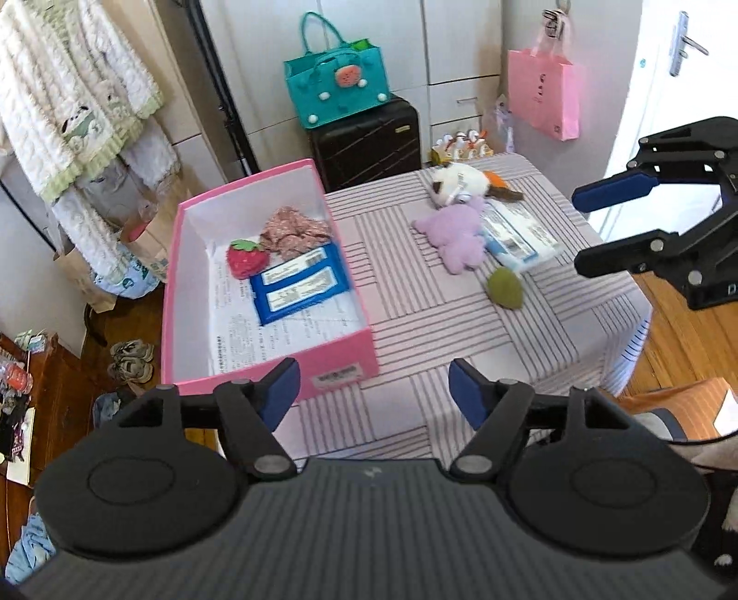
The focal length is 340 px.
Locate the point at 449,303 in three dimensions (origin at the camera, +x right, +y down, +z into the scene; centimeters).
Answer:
(9.7, 2.3, 42.1)

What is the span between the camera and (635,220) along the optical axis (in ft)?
3.40

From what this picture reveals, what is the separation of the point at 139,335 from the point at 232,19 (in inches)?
51.19

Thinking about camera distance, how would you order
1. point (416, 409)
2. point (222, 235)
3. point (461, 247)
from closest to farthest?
point (416, 409) → point (461, 247) → point (222, 235)

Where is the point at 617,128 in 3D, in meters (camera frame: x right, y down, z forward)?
(0.709, -0.453, 0.729)

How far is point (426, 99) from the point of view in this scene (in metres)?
1.21

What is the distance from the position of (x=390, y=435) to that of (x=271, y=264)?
0.959 feet

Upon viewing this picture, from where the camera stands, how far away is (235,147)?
1.35m

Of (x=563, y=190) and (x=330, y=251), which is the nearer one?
(x=330, y=251)

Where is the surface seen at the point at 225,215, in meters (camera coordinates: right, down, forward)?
(-0.220, -0.105, 0.478)

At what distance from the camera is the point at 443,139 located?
1.37 meters

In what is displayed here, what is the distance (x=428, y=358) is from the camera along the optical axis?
38.0cm

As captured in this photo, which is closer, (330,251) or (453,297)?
(453,297)

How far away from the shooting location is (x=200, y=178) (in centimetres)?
126.3

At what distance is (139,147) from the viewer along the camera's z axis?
0.95 m

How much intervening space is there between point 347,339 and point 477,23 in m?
1.32

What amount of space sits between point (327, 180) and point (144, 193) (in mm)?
818

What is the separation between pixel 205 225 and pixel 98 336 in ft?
4.19

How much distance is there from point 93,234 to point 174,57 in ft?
2.19

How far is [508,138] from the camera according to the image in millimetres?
1262

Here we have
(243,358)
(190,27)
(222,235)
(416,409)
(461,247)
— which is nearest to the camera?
(416,409)

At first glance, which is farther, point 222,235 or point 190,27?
point 190,27

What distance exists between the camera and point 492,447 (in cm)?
6.8
